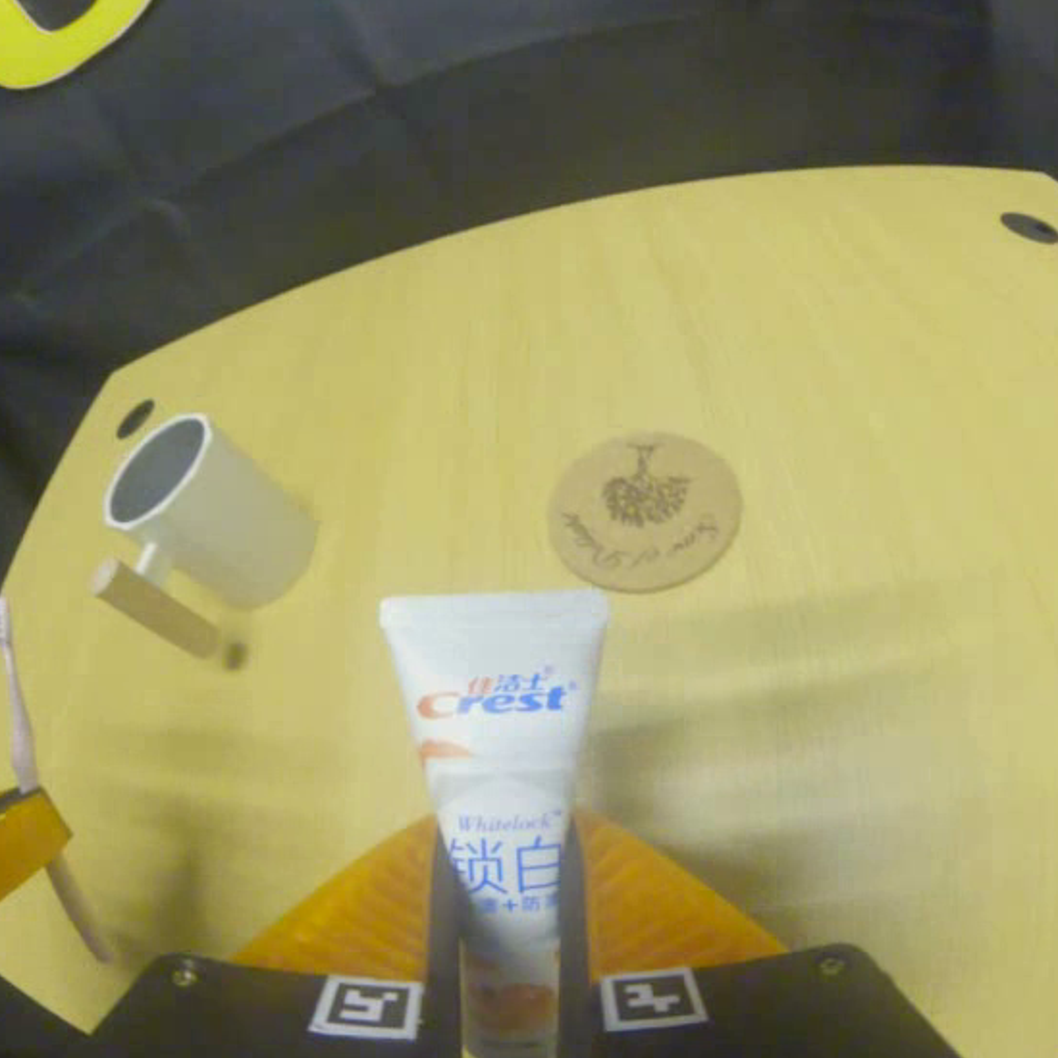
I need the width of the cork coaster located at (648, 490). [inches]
3.7 inches, roughly.
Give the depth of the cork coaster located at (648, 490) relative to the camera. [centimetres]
Around 29.9 centimetres.
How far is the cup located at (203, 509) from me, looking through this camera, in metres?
I'd say 0.271 metres.
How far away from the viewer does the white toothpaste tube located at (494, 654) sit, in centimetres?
11.2 centimetres, roughly.
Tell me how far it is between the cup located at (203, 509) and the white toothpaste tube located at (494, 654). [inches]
Around 8.6 inches, point to point.
